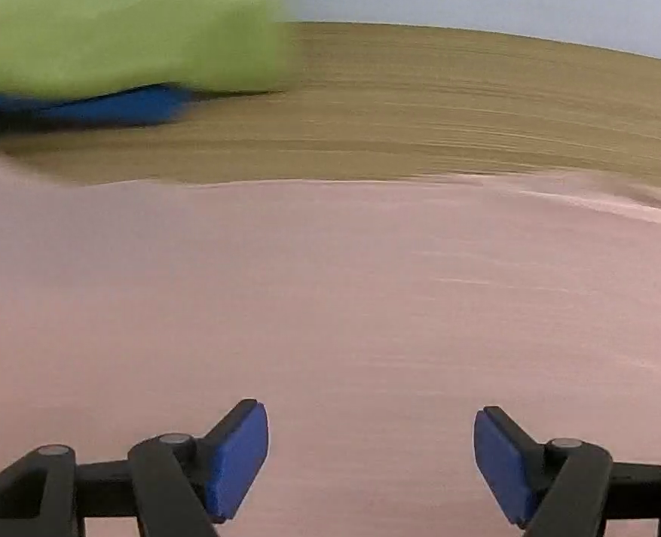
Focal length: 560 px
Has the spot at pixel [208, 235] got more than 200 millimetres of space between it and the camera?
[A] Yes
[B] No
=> [A] Yes
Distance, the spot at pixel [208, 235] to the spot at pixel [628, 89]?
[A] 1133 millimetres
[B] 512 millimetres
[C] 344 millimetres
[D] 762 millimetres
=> [B] 512 millimetres
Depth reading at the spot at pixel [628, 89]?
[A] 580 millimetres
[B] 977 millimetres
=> [A] 580 millimetres
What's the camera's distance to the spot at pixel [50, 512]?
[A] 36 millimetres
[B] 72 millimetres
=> [B] 72 millimetres
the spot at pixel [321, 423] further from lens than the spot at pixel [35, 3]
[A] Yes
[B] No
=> [B] No
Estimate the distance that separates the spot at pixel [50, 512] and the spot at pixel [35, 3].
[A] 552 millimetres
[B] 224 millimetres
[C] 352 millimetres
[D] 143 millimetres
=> [A] 552 millimetres
